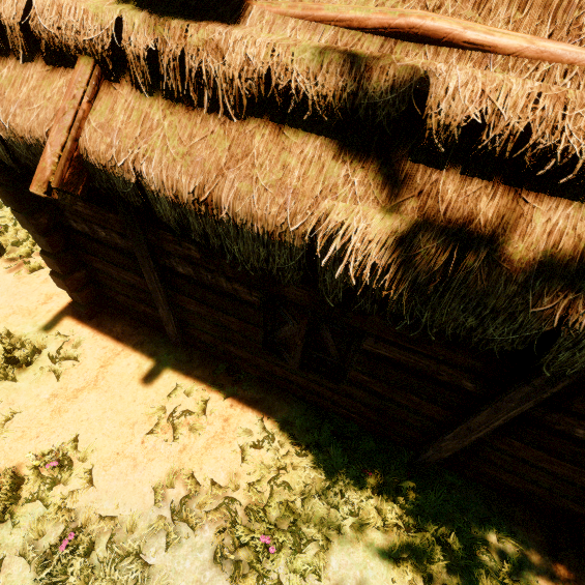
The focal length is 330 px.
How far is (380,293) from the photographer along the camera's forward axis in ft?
7.23

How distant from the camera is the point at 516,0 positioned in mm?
1838

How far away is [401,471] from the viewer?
436 cm

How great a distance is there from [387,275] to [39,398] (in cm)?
526

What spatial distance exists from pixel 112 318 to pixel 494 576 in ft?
20.6

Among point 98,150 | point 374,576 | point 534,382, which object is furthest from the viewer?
point 374,576

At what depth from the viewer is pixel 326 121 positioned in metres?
2.02

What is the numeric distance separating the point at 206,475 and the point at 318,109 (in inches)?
169

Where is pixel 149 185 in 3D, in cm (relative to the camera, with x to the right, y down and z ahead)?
(-106, -79, 240)

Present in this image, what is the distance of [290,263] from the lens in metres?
2.36

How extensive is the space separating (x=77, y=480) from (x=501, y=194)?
5282mm

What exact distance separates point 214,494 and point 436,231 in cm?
401

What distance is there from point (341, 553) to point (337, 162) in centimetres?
420

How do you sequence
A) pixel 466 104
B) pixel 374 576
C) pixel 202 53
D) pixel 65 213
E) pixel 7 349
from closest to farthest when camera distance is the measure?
pixel 466 104 < pixel 202 53 < pixel 374 576 < pixel 65 213 < pixel 7 349

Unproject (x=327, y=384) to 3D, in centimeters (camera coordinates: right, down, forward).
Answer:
(44, 118, 427)

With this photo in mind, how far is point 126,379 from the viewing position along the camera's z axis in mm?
4922

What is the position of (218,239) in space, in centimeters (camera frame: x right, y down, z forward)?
(-57, -40, 251)

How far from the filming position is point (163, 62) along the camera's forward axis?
2.16m

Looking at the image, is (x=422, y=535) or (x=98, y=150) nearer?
(x=98, y=150)

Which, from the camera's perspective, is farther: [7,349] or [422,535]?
[7,349]

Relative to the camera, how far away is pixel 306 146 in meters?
2.10

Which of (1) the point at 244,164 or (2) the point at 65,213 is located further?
(2) the point at 65,213

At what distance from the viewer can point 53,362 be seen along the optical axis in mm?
4974
